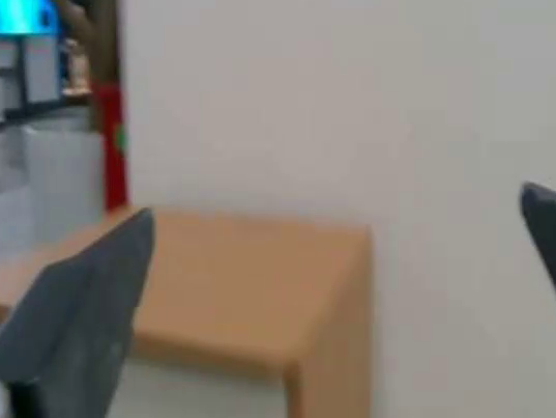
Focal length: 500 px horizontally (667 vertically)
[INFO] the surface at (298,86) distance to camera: 748 mm
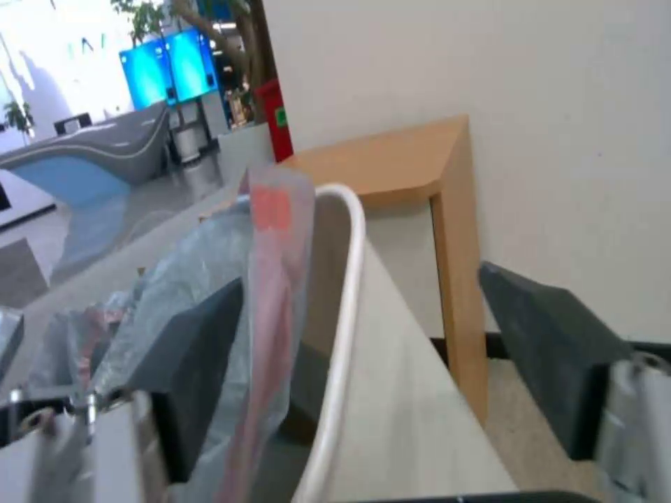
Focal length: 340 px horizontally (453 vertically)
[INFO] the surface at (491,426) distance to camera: 705 mm
